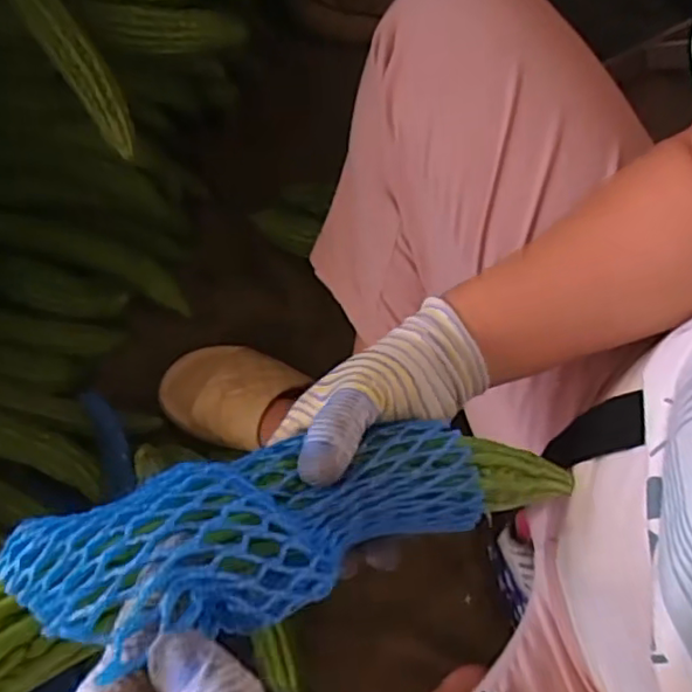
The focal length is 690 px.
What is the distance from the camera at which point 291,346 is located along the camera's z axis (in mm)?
735

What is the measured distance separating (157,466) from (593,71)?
465 mm

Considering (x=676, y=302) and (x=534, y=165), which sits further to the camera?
(x=534, y=165)

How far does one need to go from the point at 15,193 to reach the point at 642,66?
29.49 inches

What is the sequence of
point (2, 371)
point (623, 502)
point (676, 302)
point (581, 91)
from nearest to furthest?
point (623, 502), point (676, 302), point (581, 91), point (2, 371)

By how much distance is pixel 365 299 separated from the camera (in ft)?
1.809

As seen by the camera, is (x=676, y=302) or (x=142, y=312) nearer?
(x=676, y=302)

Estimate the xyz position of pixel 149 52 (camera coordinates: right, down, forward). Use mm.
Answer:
(-165, -246, 568)

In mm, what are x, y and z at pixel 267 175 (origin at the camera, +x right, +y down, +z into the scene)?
(-101, -218, 877)

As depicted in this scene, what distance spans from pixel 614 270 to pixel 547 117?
12.6 centimetres

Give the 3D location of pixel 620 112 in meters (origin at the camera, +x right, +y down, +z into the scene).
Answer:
(0.172, -0.147, 0.439)

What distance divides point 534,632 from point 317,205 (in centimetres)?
48.7

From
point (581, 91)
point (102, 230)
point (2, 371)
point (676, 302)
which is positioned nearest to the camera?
point (676, 302)

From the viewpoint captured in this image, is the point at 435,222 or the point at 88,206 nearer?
the point at 435,222

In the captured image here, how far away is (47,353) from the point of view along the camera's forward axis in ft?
2.238

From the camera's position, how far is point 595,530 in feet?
1.130

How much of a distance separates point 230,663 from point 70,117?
1.879 ft

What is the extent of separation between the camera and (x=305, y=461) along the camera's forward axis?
0.316 meters

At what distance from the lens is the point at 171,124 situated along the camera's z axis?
0.713 metres

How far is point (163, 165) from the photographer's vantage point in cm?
70.7

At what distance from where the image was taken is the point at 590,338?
39.6 centimetres

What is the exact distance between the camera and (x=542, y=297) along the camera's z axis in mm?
388

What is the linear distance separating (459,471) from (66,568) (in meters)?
0.181
